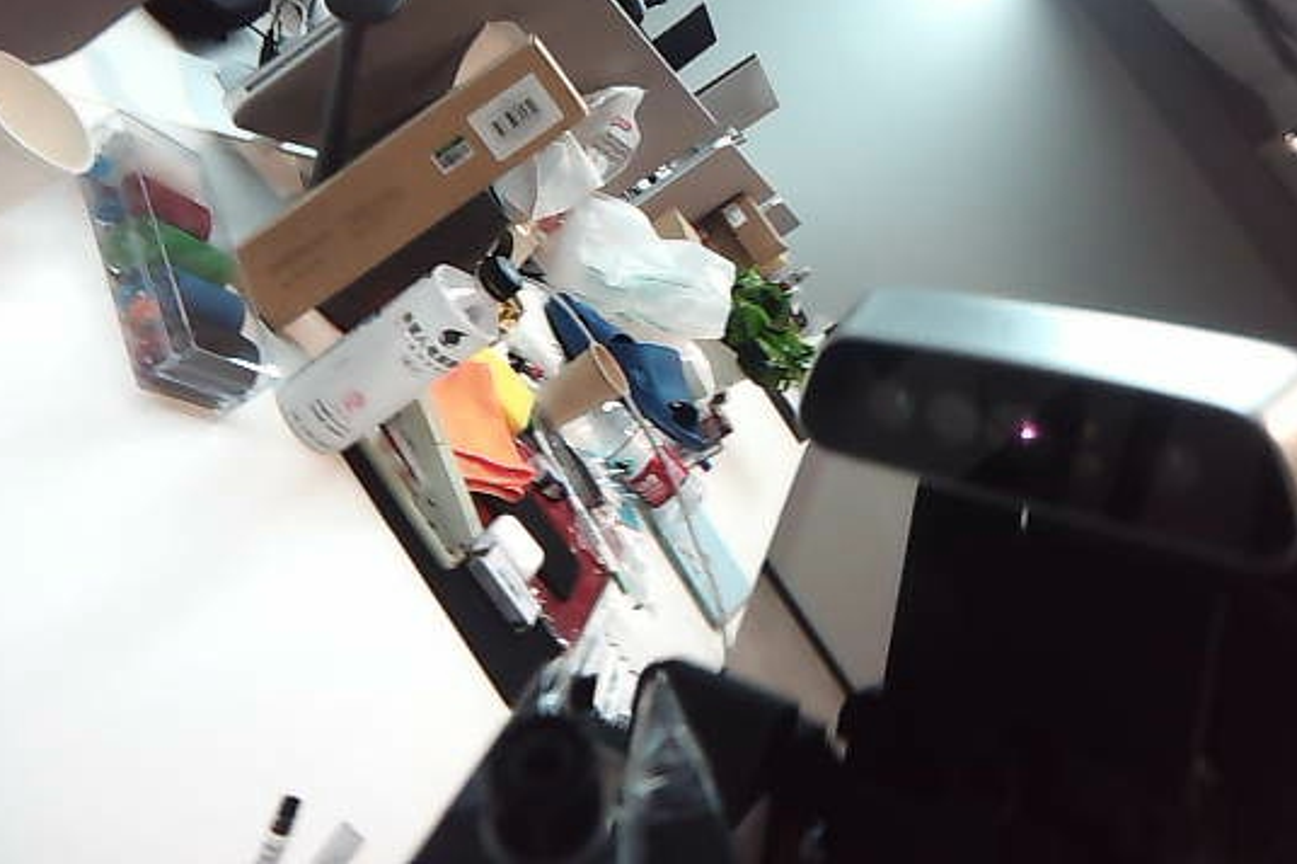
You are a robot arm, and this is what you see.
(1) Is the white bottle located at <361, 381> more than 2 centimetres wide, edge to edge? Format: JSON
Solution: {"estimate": true}
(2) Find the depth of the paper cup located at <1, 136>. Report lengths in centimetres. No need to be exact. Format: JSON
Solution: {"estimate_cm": 54}
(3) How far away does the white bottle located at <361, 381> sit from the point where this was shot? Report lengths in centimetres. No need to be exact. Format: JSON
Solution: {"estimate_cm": 77}
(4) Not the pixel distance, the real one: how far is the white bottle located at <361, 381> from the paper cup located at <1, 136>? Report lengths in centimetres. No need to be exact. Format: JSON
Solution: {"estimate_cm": 29}
